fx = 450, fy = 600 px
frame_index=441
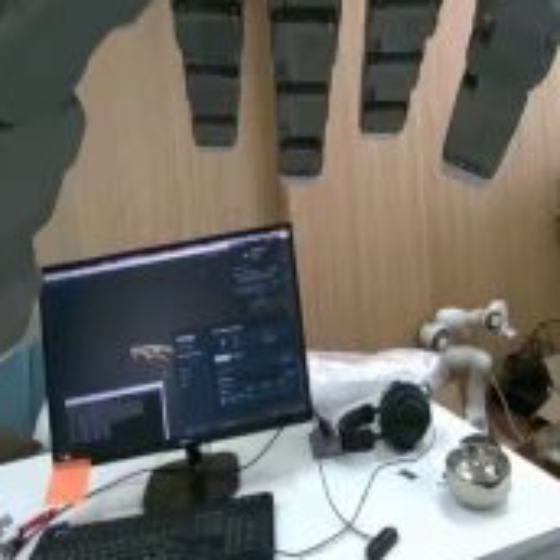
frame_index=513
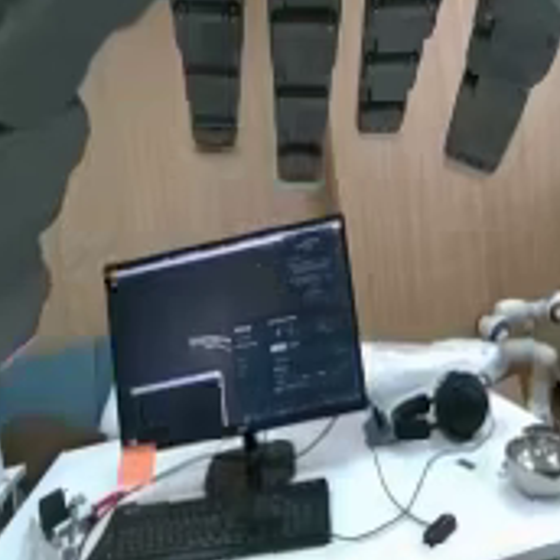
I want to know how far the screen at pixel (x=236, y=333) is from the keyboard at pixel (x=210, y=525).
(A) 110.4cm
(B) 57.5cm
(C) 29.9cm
C
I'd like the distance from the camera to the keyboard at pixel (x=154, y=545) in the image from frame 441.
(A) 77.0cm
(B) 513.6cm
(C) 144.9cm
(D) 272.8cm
A
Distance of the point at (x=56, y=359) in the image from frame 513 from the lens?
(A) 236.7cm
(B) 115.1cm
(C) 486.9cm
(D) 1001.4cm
A
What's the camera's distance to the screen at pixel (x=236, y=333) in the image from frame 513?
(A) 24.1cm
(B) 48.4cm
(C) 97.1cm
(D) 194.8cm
C
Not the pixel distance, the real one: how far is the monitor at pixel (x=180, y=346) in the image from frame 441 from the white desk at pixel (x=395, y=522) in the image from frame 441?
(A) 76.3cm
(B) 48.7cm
B
